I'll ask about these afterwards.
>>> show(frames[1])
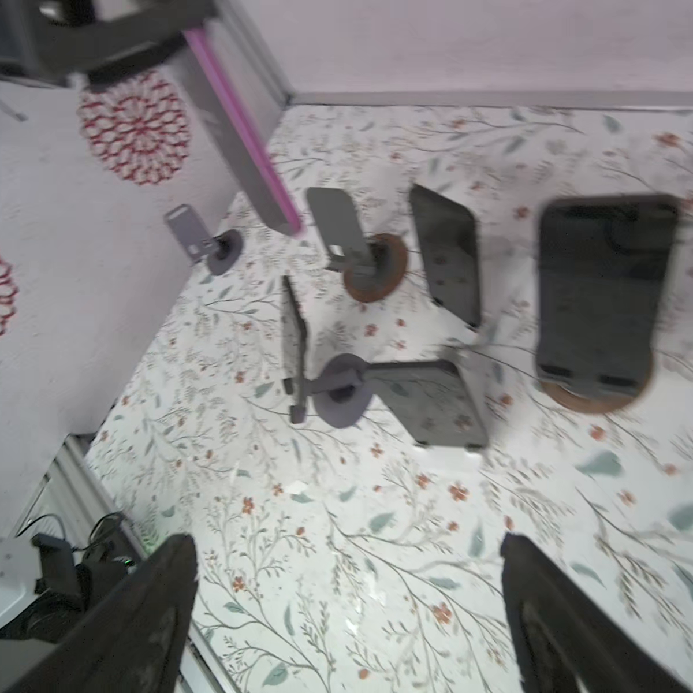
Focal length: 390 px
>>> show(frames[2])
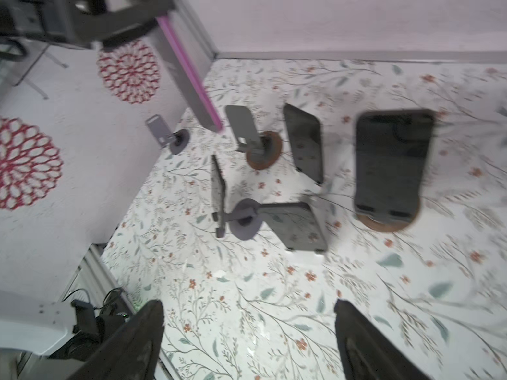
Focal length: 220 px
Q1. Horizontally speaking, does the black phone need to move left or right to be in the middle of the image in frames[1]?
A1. left

